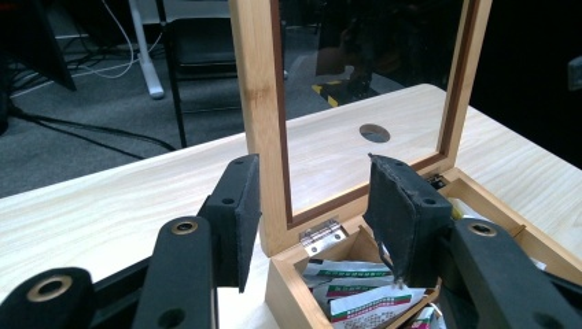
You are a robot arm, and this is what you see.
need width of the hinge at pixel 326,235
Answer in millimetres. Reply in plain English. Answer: A grasp on the hinge at pixel 326,235 requires a jaw opening of about 19 millimetres.
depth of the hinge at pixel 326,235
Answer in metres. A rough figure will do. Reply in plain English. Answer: The distance from the camera to the hinge at pixel 326,235 is 0.24 metres.
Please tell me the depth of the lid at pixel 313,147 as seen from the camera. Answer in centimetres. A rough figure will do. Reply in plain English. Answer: Relative to the camera, the lid at pixel 313,147 sits at a depth of 21 centimetres.
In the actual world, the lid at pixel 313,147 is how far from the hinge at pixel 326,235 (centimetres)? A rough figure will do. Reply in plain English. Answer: The 3D distance between the lid at pixel 313,147 and the hinge at pixel 326,235 comes to 7 centimetres.
